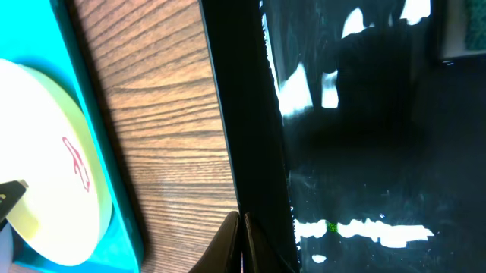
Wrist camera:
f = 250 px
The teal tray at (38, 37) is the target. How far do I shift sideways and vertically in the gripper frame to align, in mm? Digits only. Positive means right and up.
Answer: [-159, 62]
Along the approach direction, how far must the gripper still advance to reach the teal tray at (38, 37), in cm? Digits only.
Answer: 13.2
